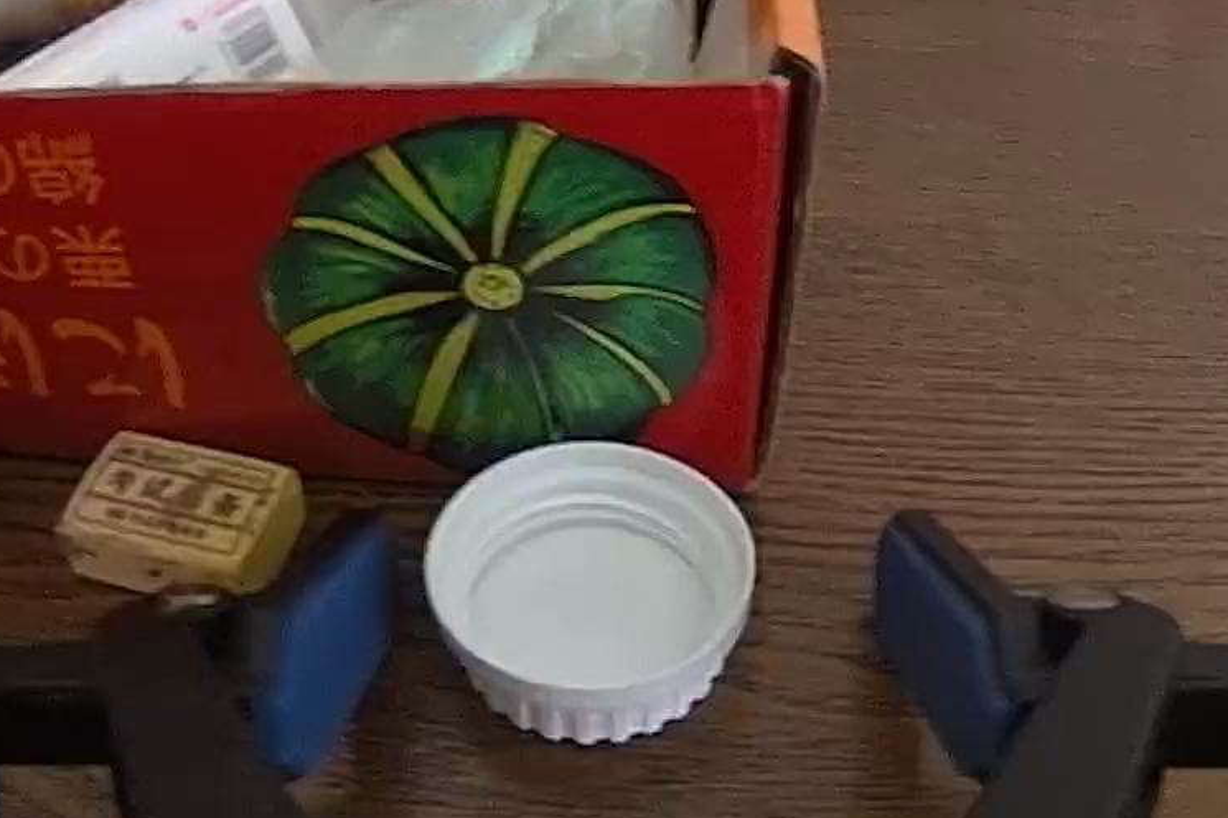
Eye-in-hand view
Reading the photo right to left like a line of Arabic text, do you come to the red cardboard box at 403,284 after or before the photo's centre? after
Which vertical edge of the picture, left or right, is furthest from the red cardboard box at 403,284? right
